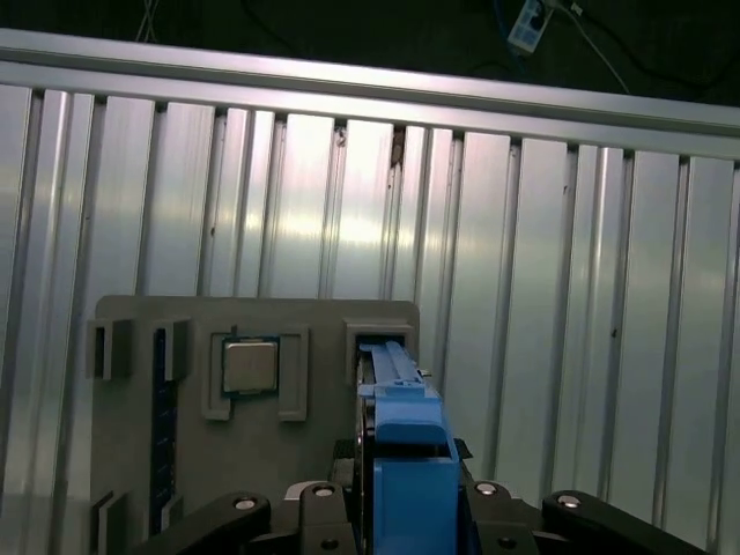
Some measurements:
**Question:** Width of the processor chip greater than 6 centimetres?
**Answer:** no

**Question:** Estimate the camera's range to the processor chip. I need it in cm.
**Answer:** 28.5 centimetres

